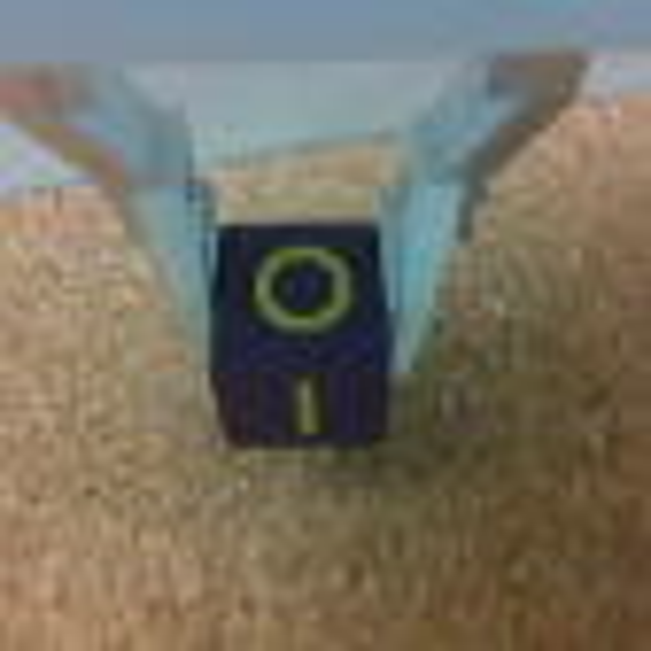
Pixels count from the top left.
the block at column 306, row 352 depth estimate - 0.166 m
the spot at column 554, row 445 camera range - 0.202 m
the spot at column 166, row 561 camera depth - 0.201 m
the cork worktop at column 120, row 507 → the block at column 306, row 352 length - 0.079 m
